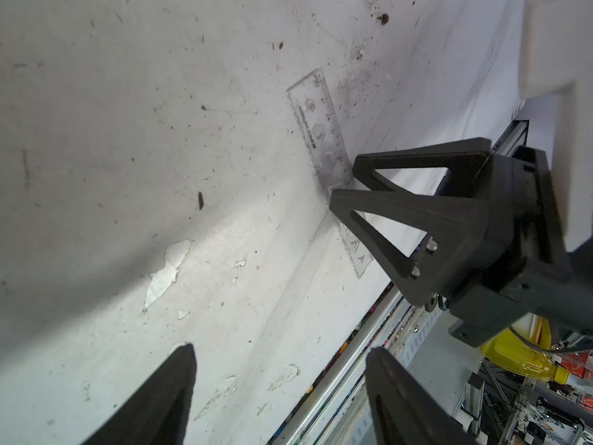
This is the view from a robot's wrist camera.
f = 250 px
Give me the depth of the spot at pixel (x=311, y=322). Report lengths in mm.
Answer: 204 mm
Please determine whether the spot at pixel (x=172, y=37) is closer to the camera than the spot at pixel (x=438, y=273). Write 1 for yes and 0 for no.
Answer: 1
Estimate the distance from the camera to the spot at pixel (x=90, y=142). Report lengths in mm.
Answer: 91 mm
